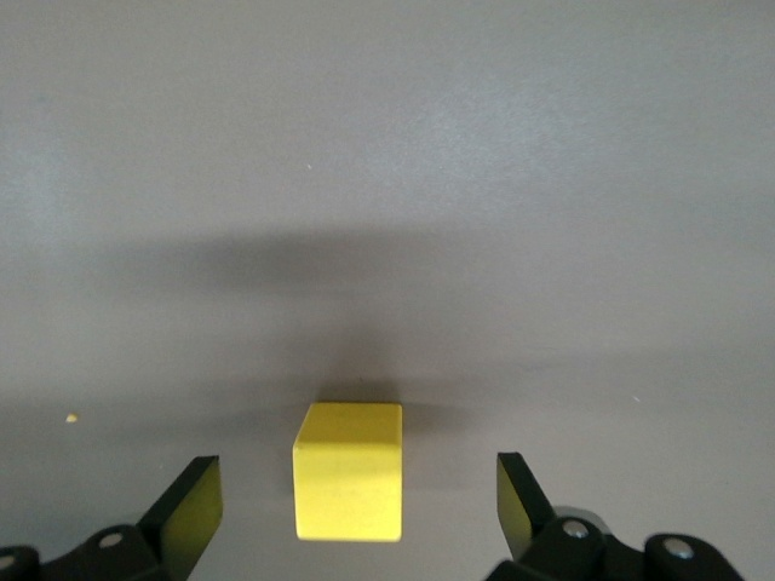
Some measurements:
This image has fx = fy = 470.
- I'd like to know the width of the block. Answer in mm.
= 49
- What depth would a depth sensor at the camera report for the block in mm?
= 208
